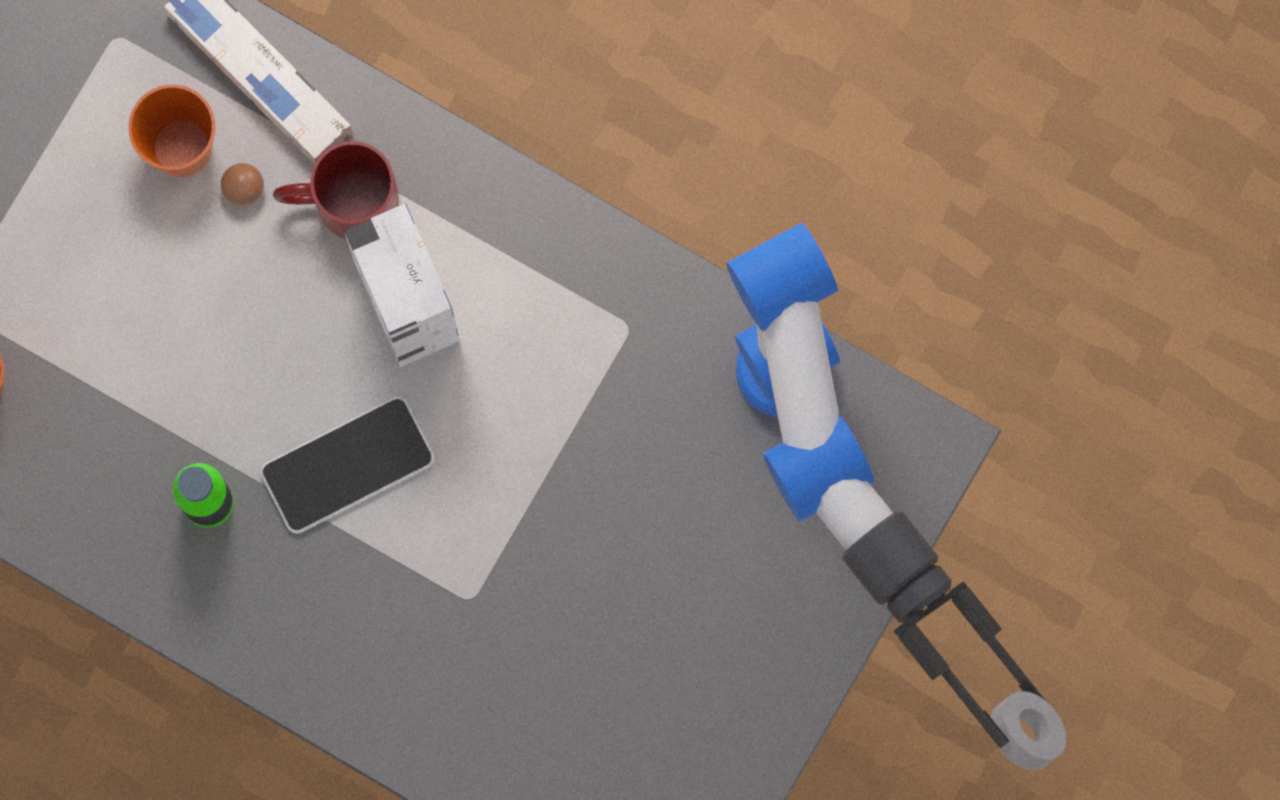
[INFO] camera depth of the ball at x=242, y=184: 4.3 m
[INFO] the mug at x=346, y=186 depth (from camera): 4.3 m
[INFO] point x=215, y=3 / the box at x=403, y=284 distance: 0.4 m
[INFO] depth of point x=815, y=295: 3.9 m
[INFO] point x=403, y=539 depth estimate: 4.3 m
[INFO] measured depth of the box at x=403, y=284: 4.1 m
